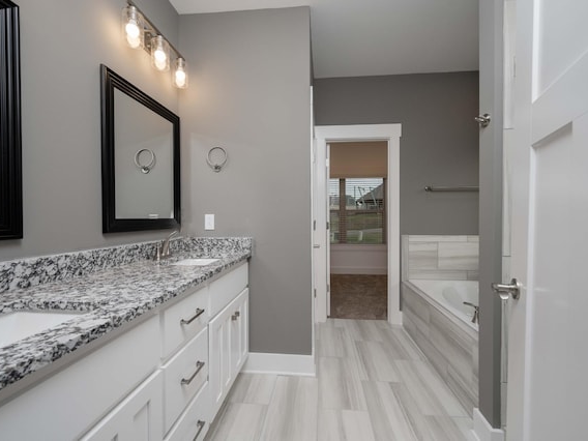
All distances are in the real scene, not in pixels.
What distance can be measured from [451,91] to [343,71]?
3.89ft

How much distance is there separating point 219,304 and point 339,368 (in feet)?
3.76

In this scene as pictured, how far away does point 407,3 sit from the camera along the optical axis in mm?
1976

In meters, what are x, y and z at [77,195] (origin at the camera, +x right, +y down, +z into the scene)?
(-0.96, -0.11, 1.24)

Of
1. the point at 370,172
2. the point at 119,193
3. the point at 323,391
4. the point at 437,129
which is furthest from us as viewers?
the point at 370,172

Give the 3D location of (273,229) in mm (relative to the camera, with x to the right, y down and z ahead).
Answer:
(-144, 65, 2013)

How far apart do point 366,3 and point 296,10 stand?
0.51 meters

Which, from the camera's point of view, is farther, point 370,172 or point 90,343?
point 370,172

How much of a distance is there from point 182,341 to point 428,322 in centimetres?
194

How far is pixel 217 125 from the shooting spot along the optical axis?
6.71 ft

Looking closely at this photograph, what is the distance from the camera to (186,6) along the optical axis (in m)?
2.01

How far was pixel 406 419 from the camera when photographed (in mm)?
1513

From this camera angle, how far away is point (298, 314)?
1984mm

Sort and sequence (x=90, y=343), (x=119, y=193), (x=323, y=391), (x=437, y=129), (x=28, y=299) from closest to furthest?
1. (x=90, y=343)
2. (x=28, y=299)
3. (x=119, y=193)
4. (x=323, y=391)
5. (x=437, y=129)

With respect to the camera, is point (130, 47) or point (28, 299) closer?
point (28, 299)

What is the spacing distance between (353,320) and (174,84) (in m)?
2.77

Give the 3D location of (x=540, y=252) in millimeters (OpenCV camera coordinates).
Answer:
(599, 77, 647)

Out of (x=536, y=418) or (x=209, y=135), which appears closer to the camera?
(x=536, y=418)

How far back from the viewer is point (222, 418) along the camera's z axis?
154 centimetres

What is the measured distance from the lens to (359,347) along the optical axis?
2379 millimetres

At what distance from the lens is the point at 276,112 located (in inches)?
78.6

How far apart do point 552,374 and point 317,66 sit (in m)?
2.97

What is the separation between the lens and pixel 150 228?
67.6 inches
